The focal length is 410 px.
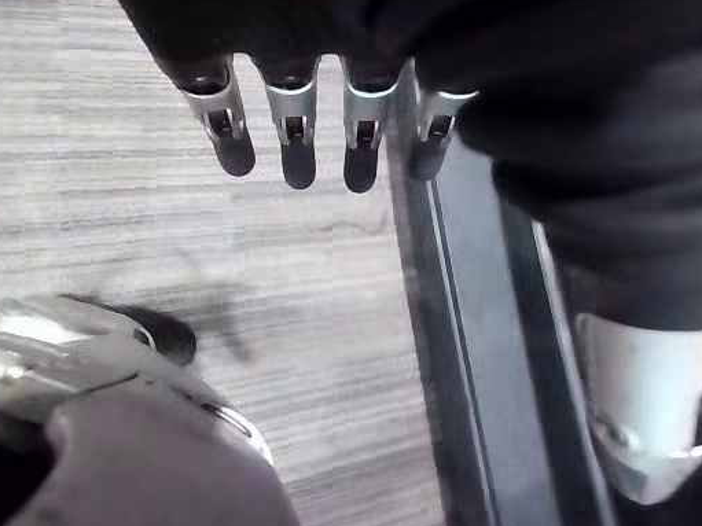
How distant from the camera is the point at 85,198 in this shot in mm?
544

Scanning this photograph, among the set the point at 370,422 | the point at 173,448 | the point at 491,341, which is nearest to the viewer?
the point at 173,448

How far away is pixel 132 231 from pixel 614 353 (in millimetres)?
587

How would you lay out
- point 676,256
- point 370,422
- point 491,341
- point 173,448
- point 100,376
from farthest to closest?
point 370,422 → point 491,341 → point 100,376 → point 173,448 → point 676,256

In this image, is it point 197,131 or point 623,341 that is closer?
point 623,341

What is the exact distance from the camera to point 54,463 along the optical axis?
108 millimetres

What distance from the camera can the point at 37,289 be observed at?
0.514 metres

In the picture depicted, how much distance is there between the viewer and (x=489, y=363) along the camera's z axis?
0.552 metres

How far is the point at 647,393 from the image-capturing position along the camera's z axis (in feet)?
0.276

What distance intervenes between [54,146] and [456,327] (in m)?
0.575

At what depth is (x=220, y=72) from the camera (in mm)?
105

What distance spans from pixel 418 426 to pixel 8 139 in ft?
2.251

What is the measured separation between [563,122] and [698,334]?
0.148 feet

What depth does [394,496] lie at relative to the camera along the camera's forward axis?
2.012 ft

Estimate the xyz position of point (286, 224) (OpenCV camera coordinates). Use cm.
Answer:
(-9.6, -5.7, 62.6)

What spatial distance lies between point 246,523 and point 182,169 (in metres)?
0.547

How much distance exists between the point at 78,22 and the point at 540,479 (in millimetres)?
870

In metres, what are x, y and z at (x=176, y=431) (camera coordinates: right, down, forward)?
(-0.061, 0.059, 0.143)

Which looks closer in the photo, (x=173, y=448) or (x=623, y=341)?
(x=623, y=341)

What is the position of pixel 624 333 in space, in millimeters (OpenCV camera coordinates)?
(52, 13, 79)

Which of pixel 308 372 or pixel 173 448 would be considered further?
pixel 308 372

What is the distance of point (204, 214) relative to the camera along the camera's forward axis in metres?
0.589

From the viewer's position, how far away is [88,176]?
549 millimetres
